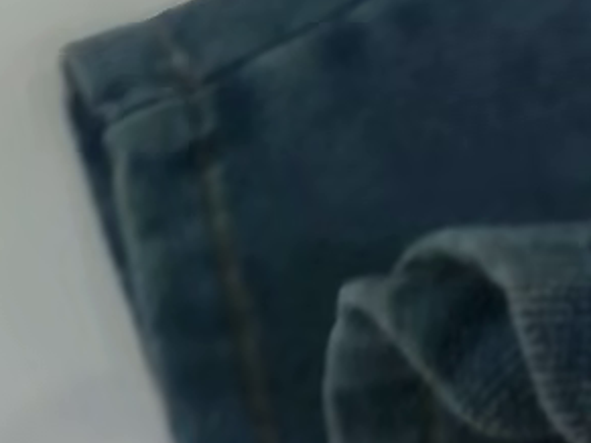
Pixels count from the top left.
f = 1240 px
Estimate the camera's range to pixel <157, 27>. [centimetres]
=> about 21.6 centimetres
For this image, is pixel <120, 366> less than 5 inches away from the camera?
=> no
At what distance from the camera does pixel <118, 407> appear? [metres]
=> about 0.197 metres
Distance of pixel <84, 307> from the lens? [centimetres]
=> about 20.1 centimetres
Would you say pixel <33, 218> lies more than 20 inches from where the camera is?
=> no
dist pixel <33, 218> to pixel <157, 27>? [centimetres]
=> about 4.0 centimetres
